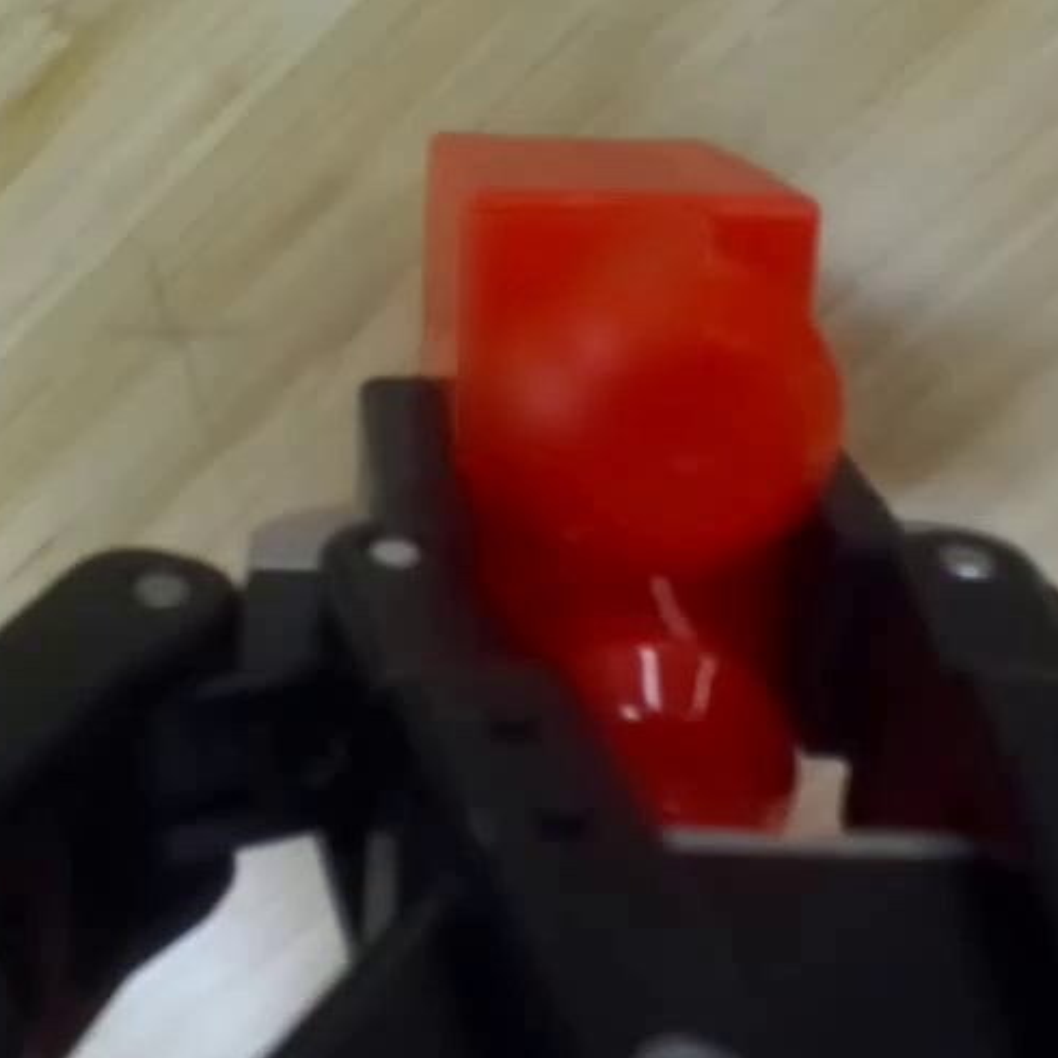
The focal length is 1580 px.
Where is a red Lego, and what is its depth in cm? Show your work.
Location: (631, 320)
Opposite edges: (458, 478), (820, 487)
Apparent span = sqrt((820 - 458)**2 + (487 - 478)**2) = 362 px
Actual span ~ 3.2 cm
Depth = focal length * actual span / apparent span = 1580 * 3.2 / 362 = 14.0 cm
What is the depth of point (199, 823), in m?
0.119
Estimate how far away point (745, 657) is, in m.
0.140
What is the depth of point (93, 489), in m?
0.204
